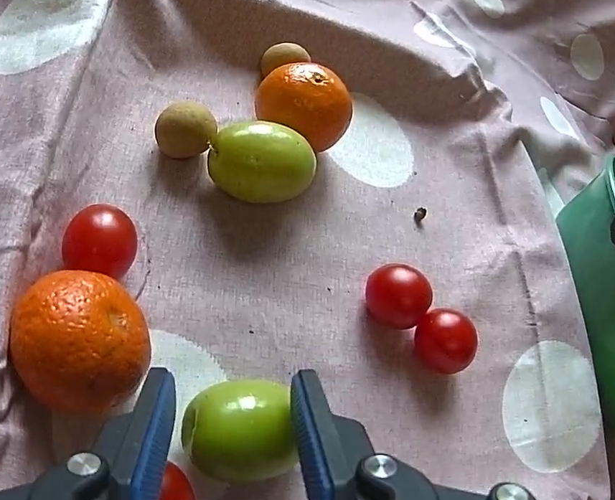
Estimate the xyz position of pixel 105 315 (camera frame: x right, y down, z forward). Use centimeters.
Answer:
(-5.2, 1.7, 10.6)

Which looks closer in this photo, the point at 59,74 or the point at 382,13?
the point at 59,74

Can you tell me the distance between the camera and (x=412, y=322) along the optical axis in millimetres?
181

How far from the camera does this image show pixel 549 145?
32.7 cm

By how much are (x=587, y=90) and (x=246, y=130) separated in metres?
0.570

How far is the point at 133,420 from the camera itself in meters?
0.087

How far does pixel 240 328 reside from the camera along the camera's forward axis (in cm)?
16.1

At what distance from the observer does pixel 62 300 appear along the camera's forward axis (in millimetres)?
100

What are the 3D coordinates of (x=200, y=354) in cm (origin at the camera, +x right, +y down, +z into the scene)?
(-3.7, 3.7, 14.9)

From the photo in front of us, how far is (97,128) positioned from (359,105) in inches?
6.20

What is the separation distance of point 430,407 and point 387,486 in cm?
12.0

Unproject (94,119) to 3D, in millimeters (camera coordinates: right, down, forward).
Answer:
(-87, -56, 163)

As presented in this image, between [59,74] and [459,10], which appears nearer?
[59,74]

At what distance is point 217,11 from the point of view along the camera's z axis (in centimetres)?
21.3

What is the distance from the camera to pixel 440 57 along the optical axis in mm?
285

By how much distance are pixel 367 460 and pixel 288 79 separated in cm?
15.9

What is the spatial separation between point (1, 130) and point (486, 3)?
52.6cm

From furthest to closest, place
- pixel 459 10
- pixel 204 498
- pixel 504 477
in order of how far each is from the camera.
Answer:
pixel 459 10, pixel 504 477, pixel 204 498

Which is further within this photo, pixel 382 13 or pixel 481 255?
pixel 382 13

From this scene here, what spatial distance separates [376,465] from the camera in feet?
0.257

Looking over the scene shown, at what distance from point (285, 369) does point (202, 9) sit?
0.621 ft

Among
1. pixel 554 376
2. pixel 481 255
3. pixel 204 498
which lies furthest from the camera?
pixel 481 255

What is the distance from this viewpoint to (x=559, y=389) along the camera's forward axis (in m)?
0.201
